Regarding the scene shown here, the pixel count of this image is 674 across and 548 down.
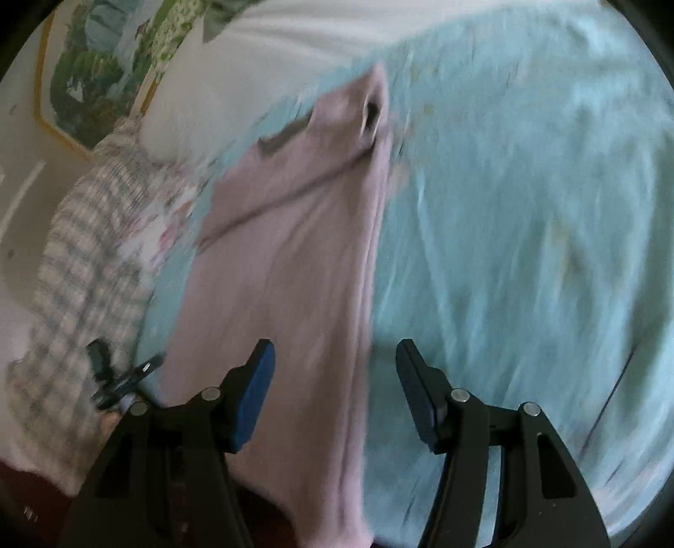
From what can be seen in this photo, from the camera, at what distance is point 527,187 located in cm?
11.1

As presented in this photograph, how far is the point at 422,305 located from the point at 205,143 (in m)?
0.797

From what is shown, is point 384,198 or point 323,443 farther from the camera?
point 384,198

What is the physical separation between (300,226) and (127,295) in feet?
2.256

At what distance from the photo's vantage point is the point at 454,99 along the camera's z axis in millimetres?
186

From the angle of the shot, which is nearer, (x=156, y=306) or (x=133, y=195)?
(x=156, y=306)

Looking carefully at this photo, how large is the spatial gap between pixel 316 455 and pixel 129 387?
0.358 metres

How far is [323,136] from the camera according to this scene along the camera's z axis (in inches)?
13.21

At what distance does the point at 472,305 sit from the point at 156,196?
0.928 m

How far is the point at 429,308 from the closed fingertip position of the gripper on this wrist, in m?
0.052

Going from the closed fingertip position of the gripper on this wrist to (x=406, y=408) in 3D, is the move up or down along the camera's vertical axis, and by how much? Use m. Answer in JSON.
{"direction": "down", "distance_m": 0.028}

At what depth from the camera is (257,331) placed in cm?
22.3

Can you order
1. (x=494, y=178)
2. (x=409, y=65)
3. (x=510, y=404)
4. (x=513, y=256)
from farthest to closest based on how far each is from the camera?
(x=409, y=65)
(x=494, y=178)
(x=513, y=256)
(x=510, y=404)

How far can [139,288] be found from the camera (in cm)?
63.3

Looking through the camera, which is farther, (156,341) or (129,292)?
(129,292)

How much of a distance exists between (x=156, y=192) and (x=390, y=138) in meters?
0.854

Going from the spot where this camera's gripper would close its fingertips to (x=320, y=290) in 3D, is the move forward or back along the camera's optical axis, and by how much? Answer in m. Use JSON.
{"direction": "forward", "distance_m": 0.057}

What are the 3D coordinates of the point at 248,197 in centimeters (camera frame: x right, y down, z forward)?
(-14.7, -13.5, 41.1)

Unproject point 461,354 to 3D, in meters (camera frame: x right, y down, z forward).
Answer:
(0.059, 0.036, 0.106)

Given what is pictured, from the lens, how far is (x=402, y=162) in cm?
19.8

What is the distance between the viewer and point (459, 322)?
113 millimetres

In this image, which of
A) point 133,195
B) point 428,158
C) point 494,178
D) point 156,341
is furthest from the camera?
point 133,195

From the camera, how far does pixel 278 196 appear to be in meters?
0.339

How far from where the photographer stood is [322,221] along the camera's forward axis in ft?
0.768

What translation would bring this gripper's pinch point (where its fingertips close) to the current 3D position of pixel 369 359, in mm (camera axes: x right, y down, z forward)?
(18, 8, 5)

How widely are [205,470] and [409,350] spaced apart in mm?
86

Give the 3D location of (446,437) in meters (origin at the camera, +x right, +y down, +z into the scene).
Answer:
(0.033, 0.048, 0.061)
